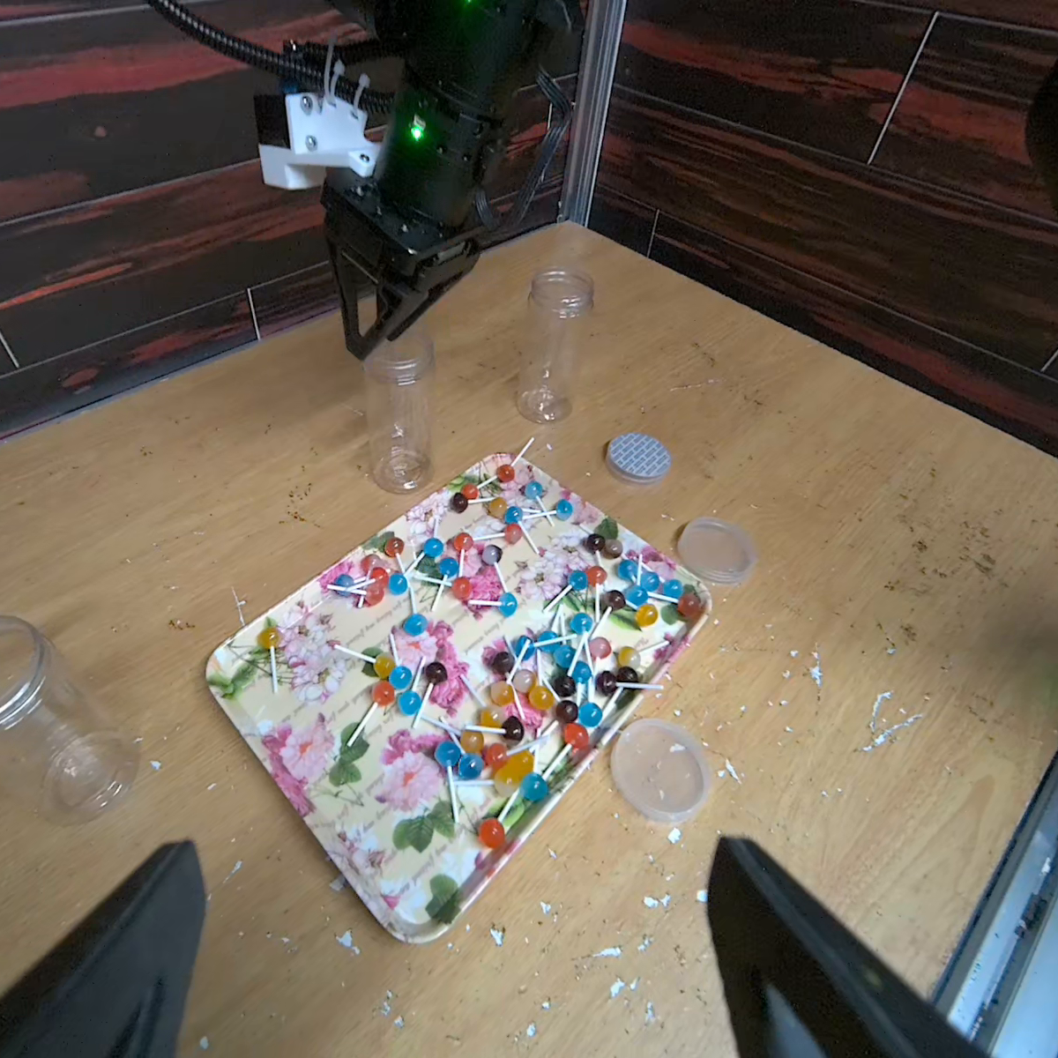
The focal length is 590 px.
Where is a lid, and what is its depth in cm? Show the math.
Position in the image: (660, 769)
Edge pixels: (632, 804), (691, 734)
Size in pixels = sqrt((691 - 632)^2 + (804 - 734)^2) = 92 px
Physical size: about 5.7 cm
Distance = focal length * physical size / size in pixels = 590 * 5.7 / 92 = 36.6 cm
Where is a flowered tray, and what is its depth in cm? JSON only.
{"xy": [366, 791], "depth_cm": 34.1}
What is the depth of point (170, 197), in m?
0.526
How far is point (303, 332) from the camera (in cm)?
64.2
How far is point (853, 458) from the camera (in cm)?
53.4
